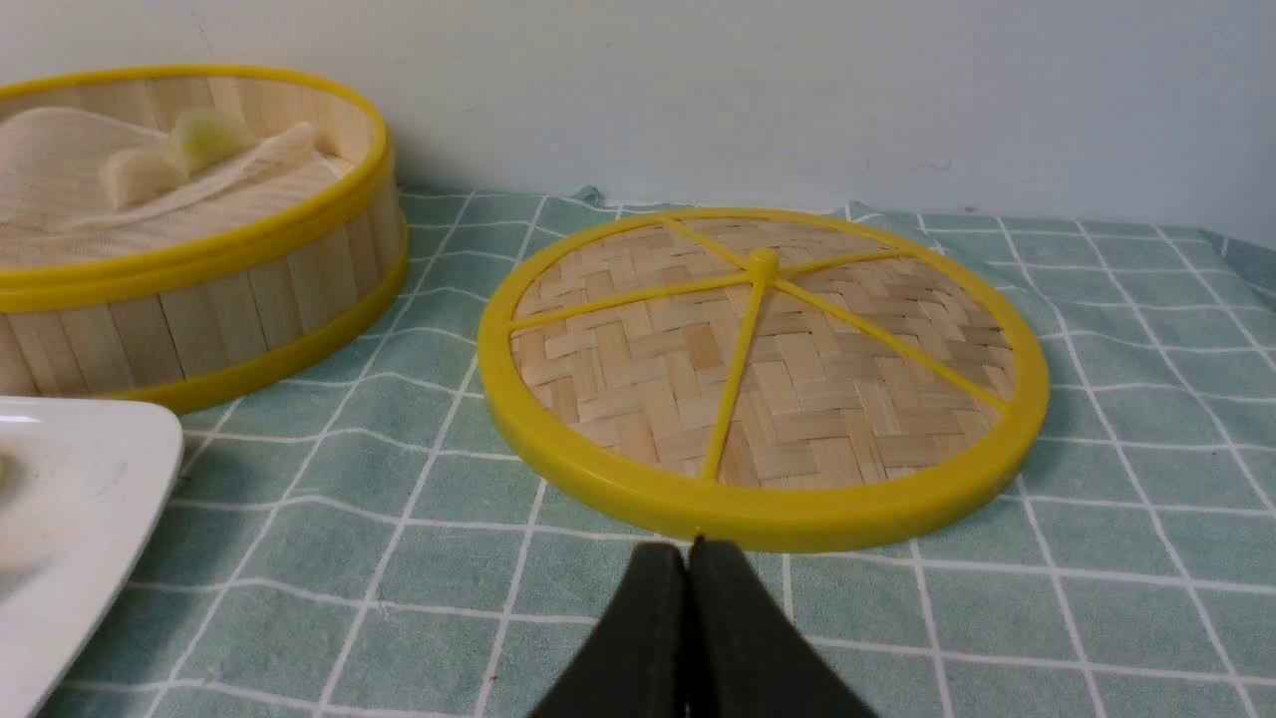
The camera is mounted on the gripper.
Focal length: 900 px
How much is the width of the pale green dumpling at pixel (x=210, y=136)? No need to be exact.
2 inches
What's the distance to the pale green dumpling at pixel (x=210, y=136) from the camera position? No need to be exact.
21 inches
